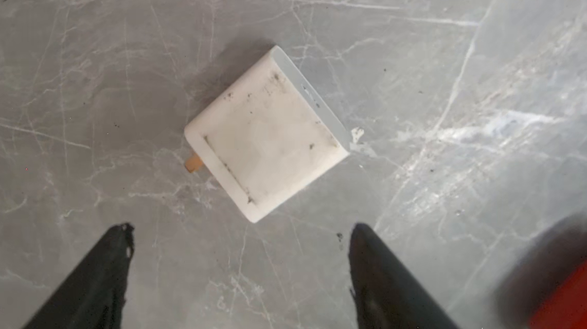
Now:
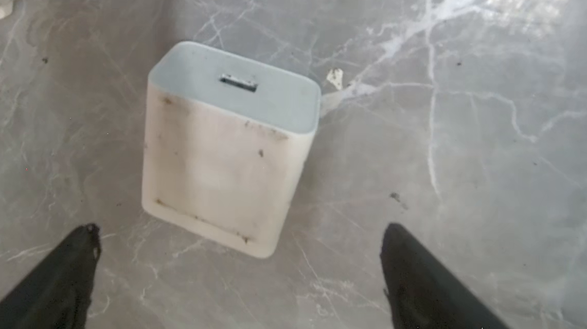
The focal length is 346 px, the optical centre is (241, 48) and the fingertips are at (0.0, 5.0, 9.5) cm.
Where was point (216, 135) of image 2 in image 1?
[291, 117]
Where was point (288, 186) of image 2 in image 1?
[310, 178]
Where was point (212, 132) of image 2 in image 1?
[289, 114]
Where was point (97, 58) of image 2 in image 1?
[202, 13]
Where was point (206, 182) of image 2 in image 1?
[256, 144]
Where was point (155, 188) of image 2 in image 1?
[212, 126]
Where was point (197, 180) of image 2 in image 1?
[251, 138]
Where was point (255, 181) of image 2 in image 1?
[292, 163]
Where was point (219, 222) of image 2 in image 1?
[240, 177]
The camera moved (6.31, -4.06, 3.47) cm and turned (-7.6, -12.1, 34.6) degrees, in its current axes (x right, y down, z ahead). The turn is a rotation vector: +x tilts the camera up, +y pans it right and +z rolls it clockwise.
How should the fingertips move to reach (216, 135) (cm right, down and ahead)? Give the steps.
Same point in image 1: (291, 117)
Lens distortion: small
With the camera's turn undone = (291, 117) rotated by (7.6, 12.1, -34.6) degrees = (383, 11)
Parallax in x = 383 - 216 = 167 px
Pixels from centre = 383 - 241 = 142 px
Depth = (focal length * move right - pixels from centre * move ahead) / parallax = (346 * 6.31 - 142 * 3.47) / 167 = (2183.26 - 492.74) / 167 = 1690.52 / 167 = 10.1 cm
Right of the camera = (x - centre x) * depth / focal length = (216 - 241) * 10.1 / 346 = -0.7 cm
Down from the camera = (y - centre y) * depth / focal length = (135 - 48) * 10.1 / 346 = 2.5 cm
Offset = (right, down, depth) - fingertips = (-0.7, 2.5, 10.1) - (0.0, 5.0, 9.5) = (-0.7, -2.5, 0.6) cm
Would closing now pinch that exact spot? no
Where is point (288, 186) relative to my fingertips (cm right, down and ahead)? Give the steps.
Same point in image 1: (310, 178)
Lens distortion: small
With the camera's turn undone = (310, 178) rotated by (7.6, 12.1, -34.6) degrees = (436, 52)
Parallax in x = 436 - 288 = 148 px
Pixels from centre = 436 - 241 = 195 px
Depth = (focal length * move right - pixels from centre * move ahead) / parallax = (346 * 6.31 - 195 * 3.47) / 148 = (2183.26 - 676.65) / 148 = 1506.61 / 148 = 10.2 cm
Right of the camera ≈ 1.4 cm
Down from the camera ≈ 3.8 cm
Offset = (right, down, depth) - fingertips = (1.4, 3.8, 10.2) - (0.0, 5.0, 9.5) = (1.4, -1.2, 0.7) cm
Would closing now pinch that exact spot? maybe
